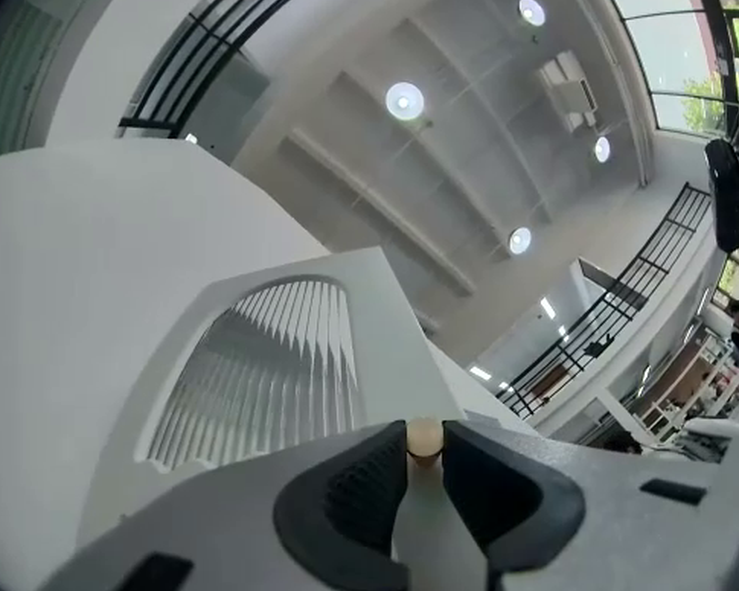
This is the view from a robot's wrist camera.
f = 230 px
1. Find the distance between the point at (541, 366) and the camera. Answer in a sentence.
From the lens, the point at (541, 366) is about 145.9in away.
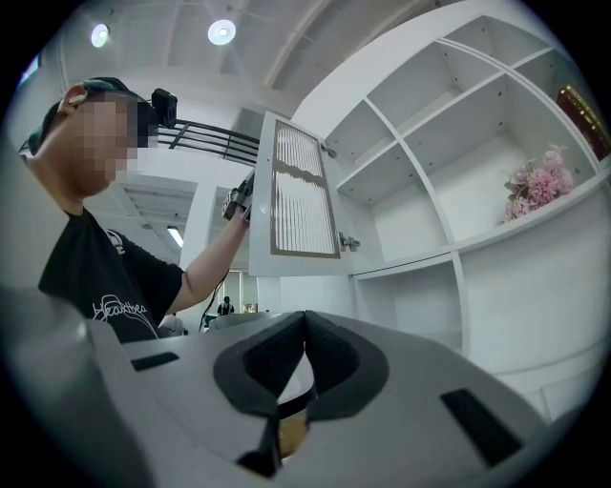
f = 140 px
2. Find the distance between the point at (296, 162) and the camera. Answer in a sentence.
From the lens, the point at (296, 162) is about 17.9in away.
